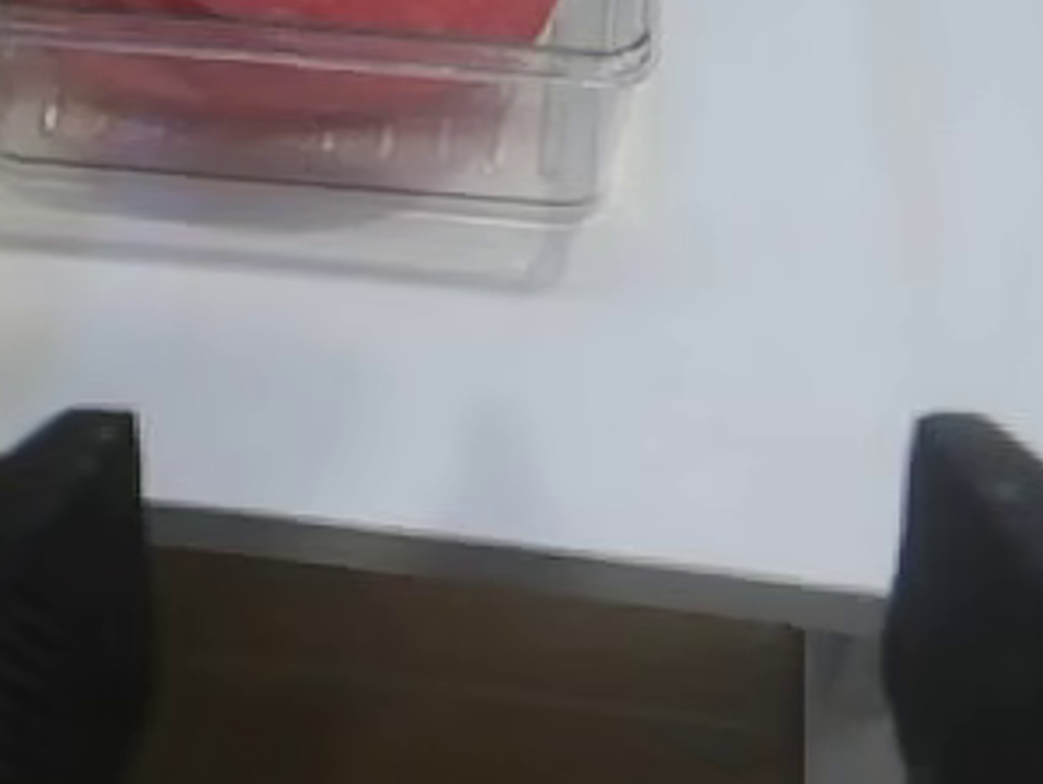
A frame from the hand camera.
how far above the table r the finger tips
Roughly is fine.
The tips are 15 centimetres up.
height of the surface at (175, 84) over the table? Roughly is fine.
Its height is 3 centimetres.
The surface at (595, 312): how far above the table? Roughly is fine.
It's 0 centimetres up.
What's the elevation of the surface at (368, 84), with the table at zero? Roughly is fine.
It's 4 centimetres up.
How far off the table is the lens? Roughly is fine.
It's 27 centimetres up.
